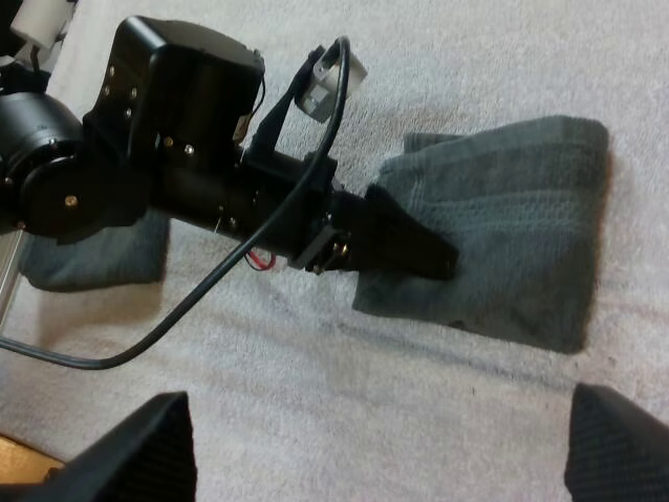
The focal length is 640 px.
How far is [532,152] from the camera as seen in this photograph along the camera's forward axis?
38.4cm

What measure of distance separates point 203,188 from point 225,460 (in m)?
0.242

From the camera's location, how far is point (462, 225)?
0.396 m

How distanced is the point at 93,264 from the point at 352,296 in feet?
0.878

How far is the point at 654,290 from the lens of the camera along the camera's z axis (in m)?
0.353

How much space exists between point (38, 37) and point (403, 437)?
63.8cm

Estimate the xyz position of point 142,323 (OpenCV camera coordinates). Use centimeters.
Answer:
(-16.4, 6.2, 54.8)

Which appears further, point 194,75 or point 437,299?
point 437,299

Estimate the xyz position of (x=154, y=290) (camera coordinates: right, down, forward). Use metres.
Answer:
(-0.154, 0.034, 0.552)

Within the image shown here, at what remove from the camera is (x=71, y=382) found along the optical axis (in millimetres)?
569

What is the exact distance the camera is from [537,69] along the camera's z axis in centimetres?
44.9

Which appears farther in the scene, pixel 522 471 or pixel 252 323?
pixel 252 323

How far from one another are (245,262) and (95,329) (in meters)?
0.165

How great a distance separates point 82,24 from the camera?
2.361 feet

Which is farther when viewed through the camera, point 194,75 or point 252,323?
point 252,323

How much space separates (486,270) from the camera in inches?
14.78

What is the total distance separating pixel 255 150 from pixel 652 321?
0.232 meters

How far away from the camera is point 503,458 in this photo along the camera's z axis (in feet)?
1.181

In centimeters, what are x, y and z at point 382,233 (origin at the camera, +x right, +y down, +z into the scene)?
(2.6, -1.0, 34.6)

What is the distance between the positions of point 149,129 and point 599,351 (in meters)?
0.263

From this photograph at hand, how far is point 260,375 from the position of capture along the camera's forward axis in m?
0.478
